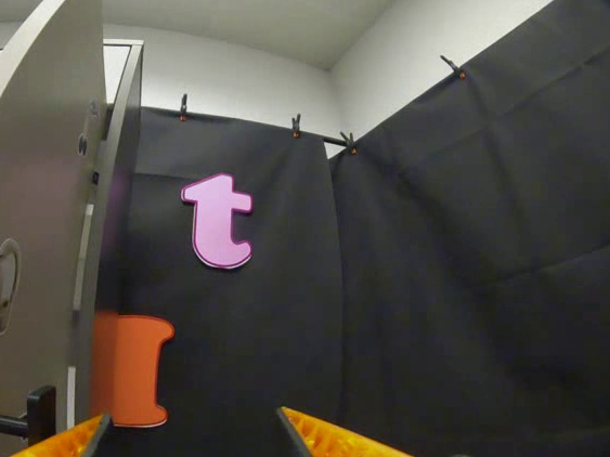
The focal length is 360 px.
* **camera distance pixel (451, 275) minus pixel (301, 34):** -103.9 cm.
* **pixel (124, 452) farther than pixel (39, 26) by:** 41.6 cm.
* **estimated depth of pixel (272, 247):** 88.0 cm.
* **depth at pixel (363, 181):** 103.4 cm.
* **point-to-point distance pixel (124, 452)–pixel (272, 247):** 67.6 cm.
